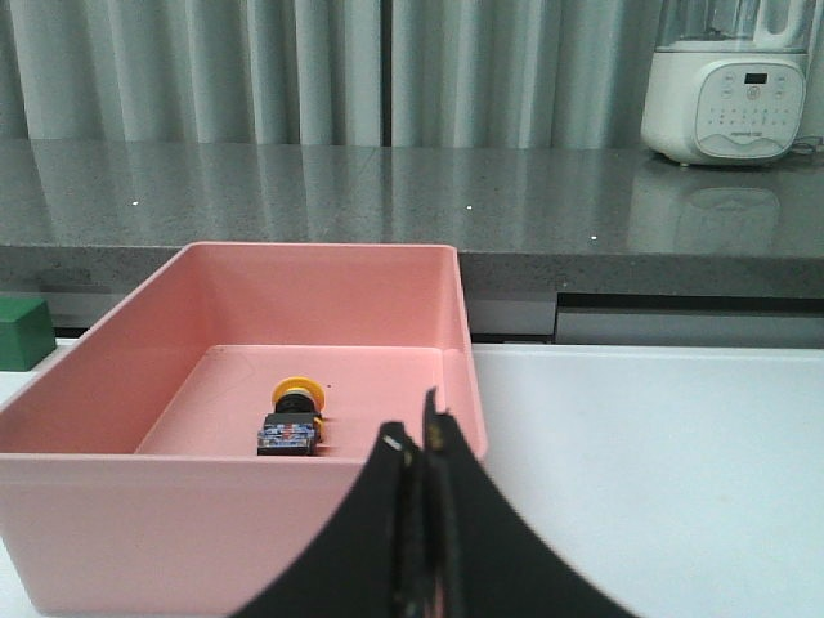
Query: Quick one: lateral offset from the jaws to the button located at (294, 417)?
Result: left: 8.2 cm
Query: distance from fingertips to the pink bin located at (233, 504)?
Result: 20.4 cm
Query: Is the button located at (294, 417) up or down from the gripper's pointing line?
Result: down
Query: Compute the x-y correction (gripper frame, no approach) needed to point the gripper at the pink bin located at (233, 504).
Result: left: 8.4 cm, down: 12.1 cm
